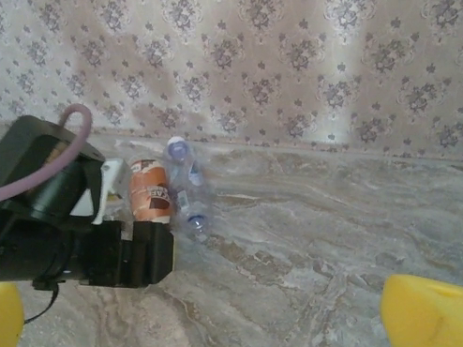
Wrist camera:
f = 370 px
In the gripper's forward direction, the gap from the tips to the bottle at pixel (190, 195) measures 372 mm.
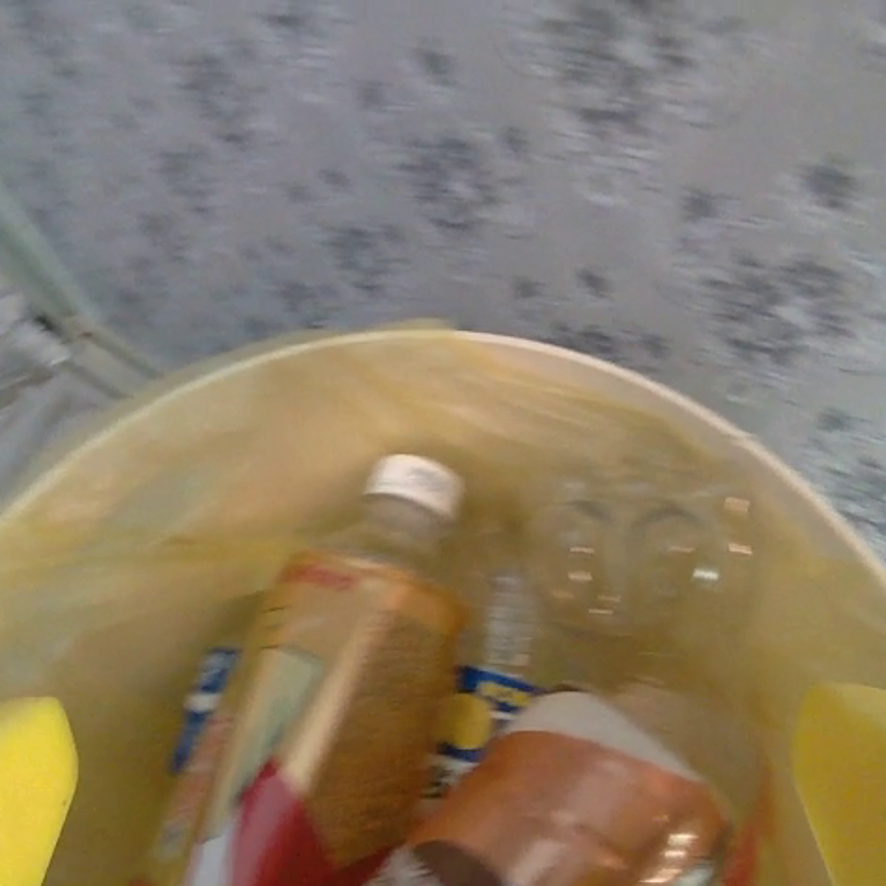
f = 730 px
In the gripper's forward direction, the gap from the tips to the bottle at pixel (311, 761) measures 65 mm.
